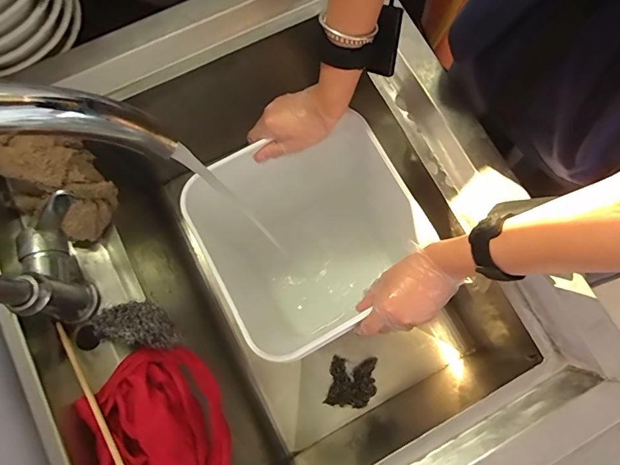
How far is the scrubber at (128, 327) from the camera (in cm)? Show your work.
Edge pixels: (88, 324), (174, 324)
Real size ~ 9.1 cm
Size in the image = 174 - 88 = 86 px
Focal length ~ 420 px
Distance = focal length * real size / size in the image = 420 * 9.1 / 86 = 44.4 cm
